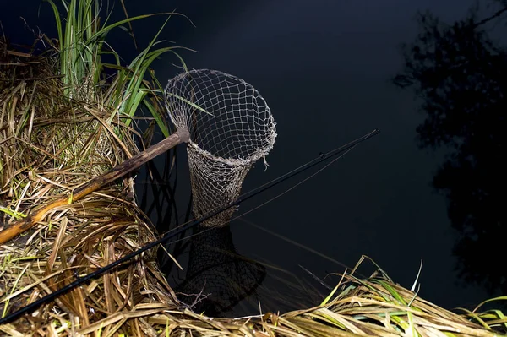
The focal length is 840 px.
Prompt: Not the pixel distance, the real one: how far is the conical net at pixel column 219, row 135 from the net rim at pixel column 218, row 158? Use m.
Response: About 0.538 meters

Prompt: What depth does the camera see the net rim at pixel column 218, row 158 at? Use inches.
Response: About 108.3 inches

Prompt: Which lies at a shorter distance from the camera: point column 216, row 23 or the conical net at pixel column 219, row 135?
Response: The conical net at pixel column 219, row 135

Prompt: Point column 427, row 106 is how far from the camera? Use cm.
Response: About 355.7 centimeters

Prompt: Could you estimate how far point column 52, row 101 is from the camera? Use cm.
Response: About 274.4 centimeters

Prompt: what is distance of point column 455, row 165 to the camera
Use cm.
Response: About 331.2 centimeters

